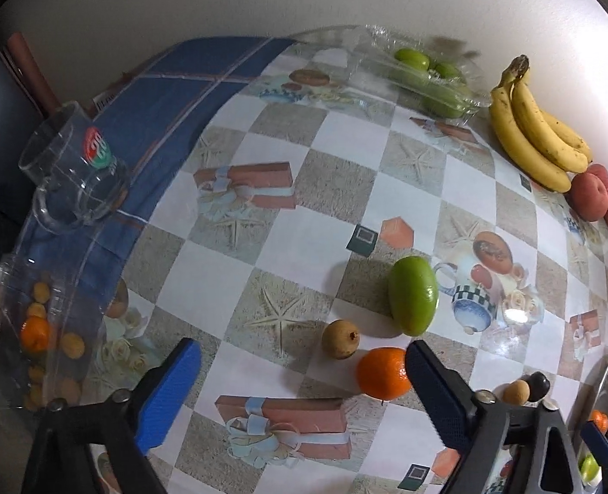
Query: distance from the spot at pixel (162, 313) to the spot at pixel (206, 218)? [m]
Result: 0.09 m.
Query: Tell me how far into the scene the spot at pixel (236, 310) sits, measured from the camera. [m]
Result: 0.19 m.
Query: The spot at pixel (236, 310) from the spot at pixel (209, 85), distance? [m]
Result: 0.30 m.
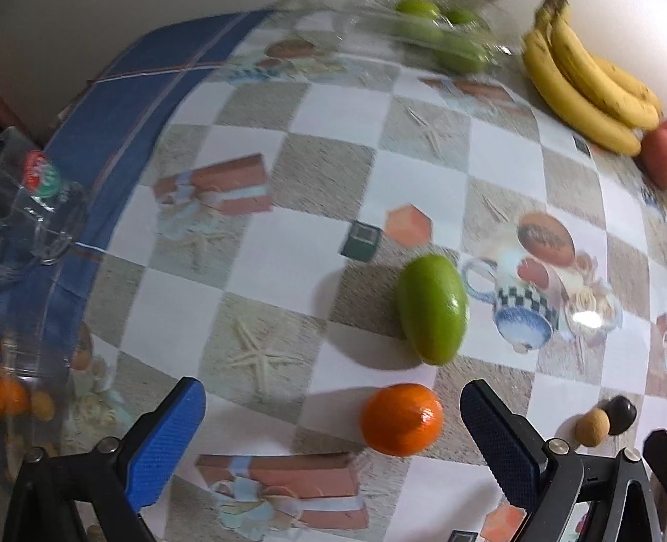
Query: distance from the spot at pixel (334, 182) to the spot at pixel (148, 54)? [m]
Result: 0.37 m.
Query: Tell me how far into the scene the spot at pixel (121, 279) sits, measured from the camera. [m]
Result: 0.18 m.
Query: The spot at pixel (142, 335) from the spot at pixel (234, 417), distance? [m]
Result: 0.08 m.
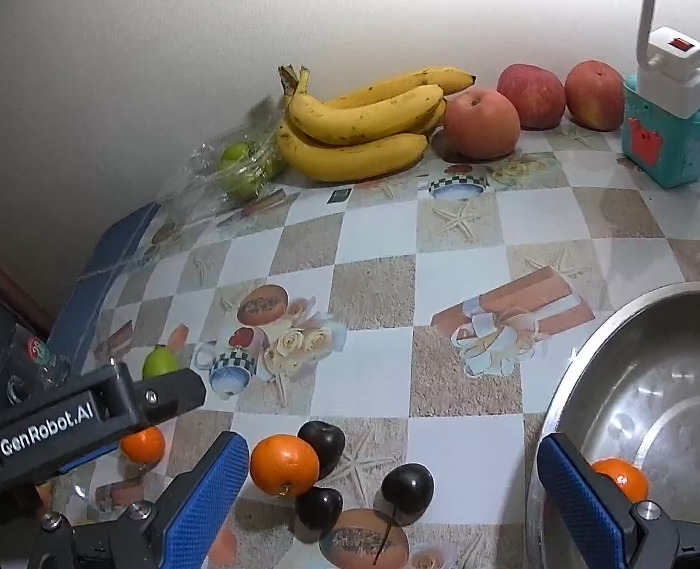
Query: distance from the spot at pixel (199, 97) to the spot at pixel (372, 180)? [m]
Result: 0.32 m.
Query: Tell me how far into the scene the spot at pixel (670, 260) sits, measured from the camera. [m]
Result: 0.17 m.
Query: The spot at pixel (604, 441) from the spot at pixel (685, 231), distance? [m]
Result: 0.19 m.
